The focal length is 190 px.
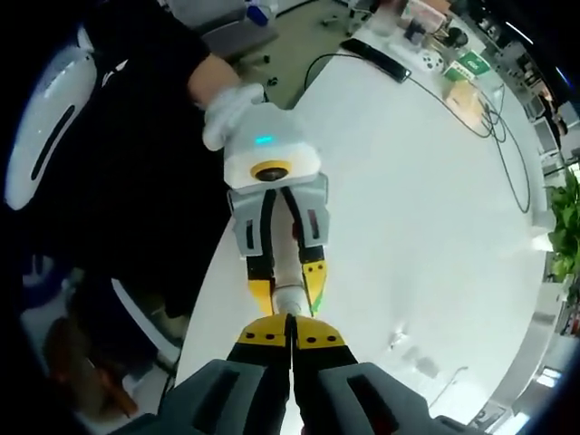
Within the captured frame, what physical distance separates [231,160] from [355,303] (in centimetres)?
22.5

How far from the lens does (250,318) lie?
0.737 feet

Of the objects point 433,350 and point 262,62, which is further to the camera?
point 262,62

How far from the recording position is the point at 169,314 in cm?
27.2

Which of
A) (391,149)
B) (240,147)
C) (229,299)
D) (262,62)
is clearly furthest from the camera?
(262,62)

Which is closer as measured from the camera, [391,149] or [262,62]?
[391,149]

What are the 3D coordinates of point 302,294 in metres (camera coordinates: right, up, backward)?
(0.002, -0.057, -0.149)

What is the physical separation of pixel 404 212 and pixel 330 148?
14.1cm

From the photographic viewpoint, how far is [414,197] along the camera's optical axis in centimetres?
25.3

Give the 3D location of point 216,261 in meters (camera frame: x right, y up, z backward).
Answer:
(-0.107, -0.048, -0.228)

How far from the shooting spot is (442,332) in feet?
0.774

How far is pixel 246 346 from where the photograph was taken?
67mm

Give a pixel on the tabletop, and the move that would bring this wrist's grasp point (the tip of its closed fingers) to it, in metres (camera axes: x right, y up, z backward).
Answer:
(408, 208), offset (0.149, 0.078, -0.123)

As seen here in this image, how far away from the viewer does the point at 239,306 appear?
0.738 ft

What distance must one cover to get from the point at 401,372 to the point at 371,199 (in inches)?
12.03

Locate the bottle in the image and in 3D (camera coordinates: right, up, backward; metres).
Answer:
(290, 295), at (-0.007, -0.057, -0.146)

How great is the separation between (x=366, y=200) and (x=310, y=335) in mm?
205

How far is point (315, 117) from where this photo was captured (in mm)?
253

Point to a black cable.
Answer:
(507, 154)

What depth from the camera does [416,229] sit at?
24.9 cm
